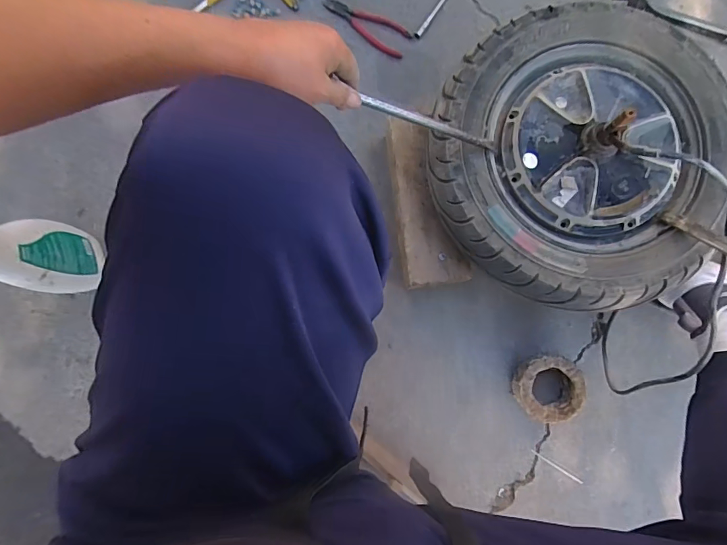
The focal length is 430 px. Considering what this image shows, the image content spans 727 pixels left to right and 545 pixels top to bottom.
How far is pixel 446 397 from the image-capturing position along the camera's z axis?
660 millimetres

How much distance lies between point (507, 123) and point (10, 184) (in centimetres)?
73.2

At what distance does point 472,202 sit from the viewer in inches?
20.09

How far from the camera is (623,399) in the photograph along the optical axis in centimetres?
65.0

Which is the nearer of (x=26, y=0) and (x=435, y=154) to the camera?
(x=26, y=0)

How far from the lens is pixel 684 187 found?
0.49m

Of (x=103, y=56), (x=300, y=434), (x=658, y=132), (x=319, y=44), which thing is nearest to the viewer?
(x=103, y=56)

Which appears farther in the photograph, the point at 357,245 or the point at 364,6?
the point at 364,6

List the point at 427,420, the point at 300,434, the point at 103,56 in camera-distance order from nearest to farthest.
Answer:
the point at 103,56 → the point at 300,434 → the point at 427,420

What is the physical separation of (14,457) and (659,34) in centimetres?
101.3

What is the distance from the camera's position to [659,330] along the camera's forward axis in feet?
2.15

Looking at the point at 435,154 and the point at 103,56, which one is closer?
the point at 103,56

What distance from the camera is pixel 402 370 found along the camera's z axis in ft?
2.15

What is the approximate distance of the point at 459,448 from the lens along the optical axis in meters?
0.65

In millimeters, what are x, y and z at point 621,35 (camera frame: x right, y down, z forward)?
(326, -297, 515)

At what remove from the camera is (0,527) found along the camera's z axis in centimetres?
62.8

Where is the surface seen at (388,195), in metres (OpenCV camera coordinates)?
(0.042, -0.120, 0.674)

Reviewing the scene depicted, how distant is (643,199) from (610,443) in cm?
39.4

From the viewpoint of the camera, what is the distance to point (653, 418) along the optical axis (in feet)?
2.09

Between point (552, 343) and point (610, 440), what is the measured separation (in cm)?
17.6

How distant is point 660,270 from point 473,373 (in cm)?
30.0

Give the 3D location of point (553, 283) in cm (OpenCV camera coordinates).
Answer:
(22.7, 1.3, 49.4)

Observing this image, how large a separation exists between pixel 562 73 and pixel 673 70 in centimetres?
13.9
